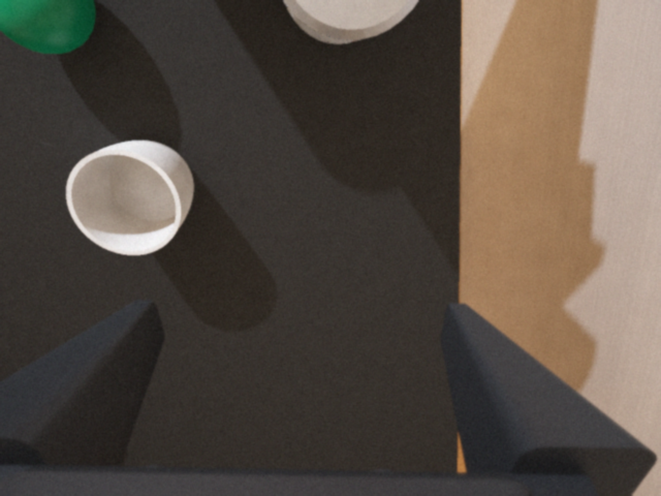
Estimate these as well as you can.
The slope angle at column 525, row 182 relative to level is 90°.
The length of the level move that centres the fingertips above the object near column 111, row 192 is 0.12 metres.
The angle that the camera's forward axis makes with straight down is 24°.
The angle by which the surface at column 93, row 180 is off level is 85°.
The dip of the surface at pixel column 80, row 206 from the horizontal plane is 89°.
